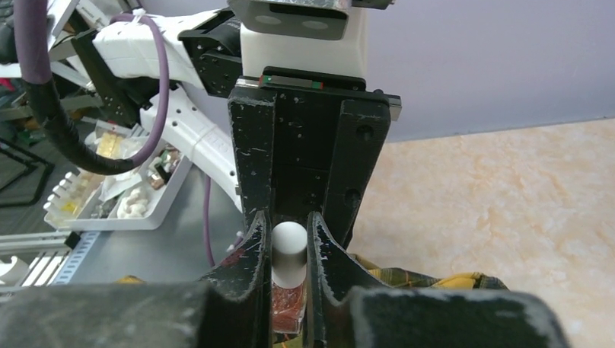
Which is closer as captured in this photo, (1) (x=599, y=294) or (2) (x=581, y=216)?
(1) (x=599, y=294)

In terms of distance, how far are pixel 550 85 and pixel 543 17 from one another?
142mm

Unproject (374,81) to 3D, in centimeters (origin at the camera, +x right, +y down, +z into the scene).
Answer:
(13.3, -18.6, 65.9)

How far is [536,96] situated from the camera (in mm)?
649

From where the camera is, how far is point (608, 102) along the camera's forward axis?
642 millimetres

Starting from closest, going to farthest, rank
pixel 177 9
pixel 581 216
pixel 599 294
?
pixel 599 294 → pixel 581 216 → pixel 177 9

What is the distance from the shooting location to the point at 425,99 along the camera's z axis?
2.221ft

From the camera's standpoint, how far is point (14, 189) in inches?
95.01

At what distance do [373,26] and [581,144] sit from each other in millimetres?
416

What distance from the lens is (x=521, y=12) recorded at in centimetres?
54.7

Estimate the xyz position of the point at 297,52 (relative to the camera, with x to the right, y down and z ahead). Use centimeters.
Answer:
(-0.5, -5.6, 15.1)

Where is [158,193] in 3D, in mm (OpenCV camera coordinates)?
(-322, 43, 707)

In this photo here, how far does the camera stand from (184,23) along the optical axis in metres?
0.30

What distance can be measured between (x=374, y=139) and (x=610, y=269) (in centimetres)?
46.9

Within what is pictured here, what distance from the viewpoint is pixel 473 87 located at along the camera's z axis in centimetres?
64.8

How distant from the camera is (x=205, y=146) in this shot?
1.409 ft

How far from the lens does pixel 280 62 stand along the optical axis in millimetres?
155

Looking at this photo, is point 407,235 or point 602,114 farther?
point 602,114

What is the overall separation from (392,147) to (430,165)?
0.09m

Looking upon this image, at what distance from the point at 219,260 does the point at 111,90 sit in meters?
0.32

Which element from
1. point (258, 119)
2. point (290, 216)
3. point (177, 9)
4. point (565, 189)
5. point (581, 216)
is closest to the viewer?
point (258, 119)

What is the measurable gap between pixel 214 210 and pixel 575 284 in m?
0.58

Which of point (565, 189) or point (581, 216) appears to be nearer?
point (581, 216)
